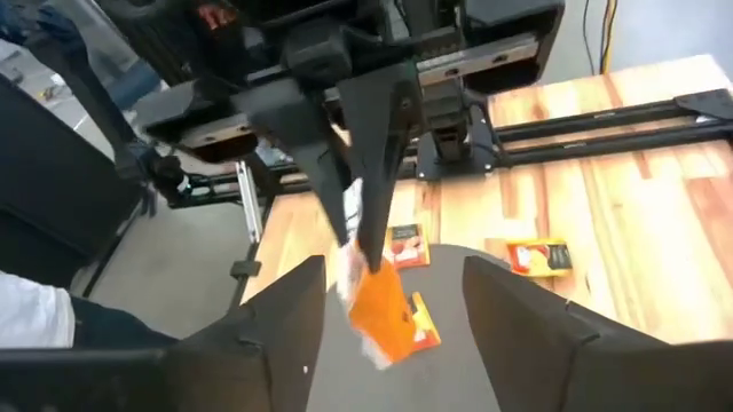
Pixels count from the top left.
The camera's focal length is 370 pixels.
3D dist the spot at pixel column 274, row 309 to the spot at pixel column 207, row 229 (inches): 85.1
the spot at pixel column 335, row 278 to the spot at pixel column 225, row 332 straight line (inches): 21.0
the spot at pixel column 274, row 309 depth from viewpoint (inches): 2.8
farther item, the spot at pixel column 211, row 71 vs the spot at pixel column 225, row 332: spot at pixel column 211, row 71
camera-to-spot at pixel column 163, row 259 distance (inches): 80.5
